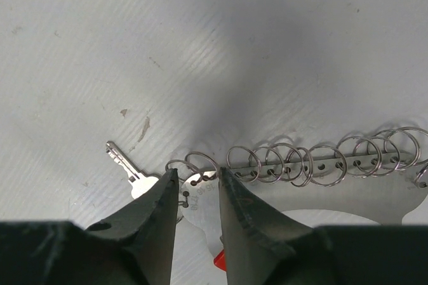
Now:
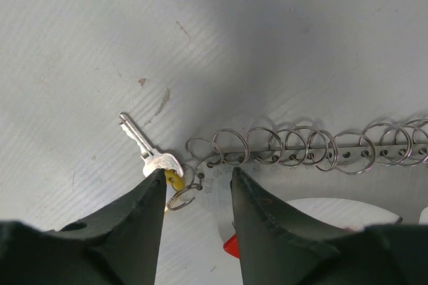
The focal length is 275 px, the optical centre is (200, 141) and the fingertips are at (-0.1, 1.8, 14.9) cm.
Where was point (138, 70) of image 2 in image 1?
[119, 102]
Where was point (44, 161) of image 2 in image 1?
[41, 190]
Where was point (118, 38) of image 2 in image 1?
[99, 75]
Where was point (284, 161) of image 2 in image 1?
[263, 177]
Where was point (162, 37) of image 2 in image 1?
[138, 72]
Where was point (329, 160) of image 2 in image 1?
[305, 173]
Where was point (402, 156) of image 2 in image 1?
[374, 166]
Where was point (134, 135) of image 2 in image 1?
[120, 161]
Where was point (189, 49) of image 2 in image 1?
[163, 81]
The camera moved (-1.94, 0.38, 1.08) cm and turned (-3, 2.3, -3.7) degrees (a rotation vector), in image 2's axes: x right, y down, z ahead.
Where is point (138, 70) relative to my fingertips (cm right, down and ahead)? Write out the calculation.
Match in image 1: (119, 102)
Lens distortion: small
Corrected for the turn = (119, 102) rotated by (3, -2.3, 3.7) degrees = (109, 81)
Disparity in x = 109 - 138 = -29 px
Pixels from centre = 109 - 200 = -91 px
Depth = (focal length · move right - pixels from centre · move ahead) / disparity = (275 · (-1.94) - (-91) · 1.08) / (-29) = (-533.5 - (-98.28)) / (-29) = -435.22 / (-29) = 15.0 cm
Right of the camera = (x - centre x) · depth / focal length = (138 - 200) · 15.0 / 275 = -3.4 cm
Down from the camera = (y - centre y) · depth / focal length = (70 - 141) · 15.0 / 275 = -3.9 cm
Offset = (right, down, depth) - fingertips = (-3.4, -3.9, 15.0) - (-0.1, 1.8, 14.9) = (-3.3, -5.7, 0.1) cm
Between the fingers? no
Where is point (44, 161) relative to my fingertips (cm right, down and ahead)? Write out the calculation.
Match in image 1: (41, 190)
Lens distortion: small
Corrected for the turn = (41, 190) rotated by (3, -2.3, 3.7) degrees = (25, 165)
Disparity in x = 25 - 44 = -19 px
Pixels from centre = 25 - 200 = -175 px
Depth = (focal length · move right - pixels from centre · move ahead) / disparity = (275 · (-1.94) - (-175) · 1.08) / (-19) = (-533.5 - (-189)) / (-19) = -344.5 / (-19) = 18.1 cm
Right of the camera = (x - centre x) · depth / focal length = (44 - 200) · 18.1 / 275 = -10.3 cm
Down from the camera = (y - centre y) · depth / focal length = (161 - 141) · 18.1 / 275 = 1.3 cm
Offset = (right, down, depth) - fingertips = (-10.3, 1.3, 18.1) - (-0.1, 1.8, 14.9) = (-10.2, -0.5, 3.2) cm
Between the fingers? no
